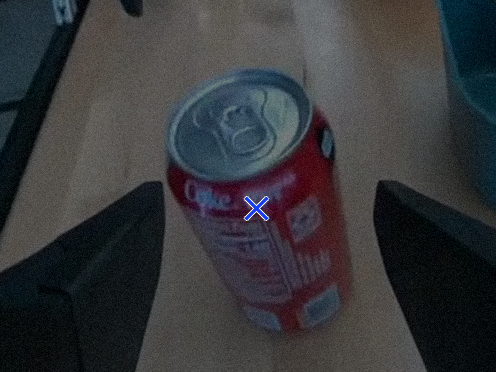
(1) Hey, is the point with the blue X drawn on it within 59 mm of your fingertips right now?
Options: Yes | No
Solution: Yes
